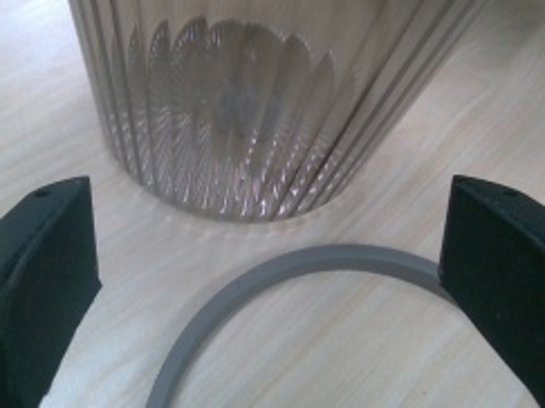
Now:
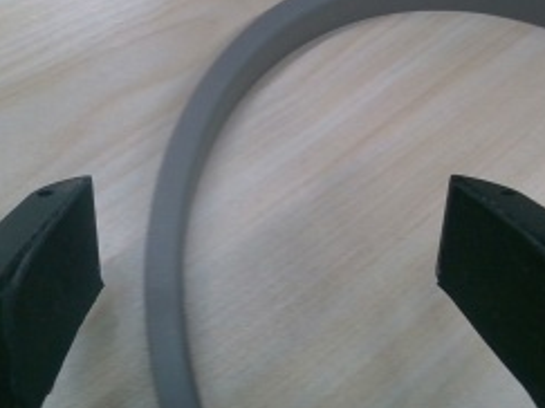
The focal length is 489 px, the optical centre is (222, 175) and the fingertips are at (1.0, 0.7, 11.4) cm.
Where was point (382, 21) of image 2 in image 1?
[281, 286]
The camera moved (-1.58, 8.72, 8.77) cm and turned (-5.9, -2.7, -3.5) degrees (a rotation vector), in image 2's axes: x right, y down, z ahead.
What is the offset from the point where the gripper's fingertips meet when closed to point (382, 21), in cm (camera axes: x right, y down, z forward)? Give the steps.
Same point in image 1: (281, 286)
Lens distortion: small
Corrected for the turn = (281, 286) rotated by (5.9, 2.7, 3.5) degrees = (298, 239)
Shift in y = 239 - 21 = 218 px
Pixels from centre = 239 - 175 = 64 px
Depth = (focal length * move down - pixels from centre * move ahead) / shift = (489 * 8.72 - 64 * 8.77) / 218 = (4264.08 - 561.28) / 218 = 3702.8 / 218 = 17.0 cm
Right of the camera = (x - centre x) * depth / focal length = (382 - 222) * 17.0 / 489 = 5.6 cm
Down from the camera = (y - centre y) * depth / focal length = (21 - 175) * 17.0 / 489 = -5.4 cm
Offset = (right, down, depth) - fingertips = (5.6, -5.4, 17.0) - (1.0, 0.7, 11.4) = (4.6, -6.1, 5.6) cm
Between the fingers? no
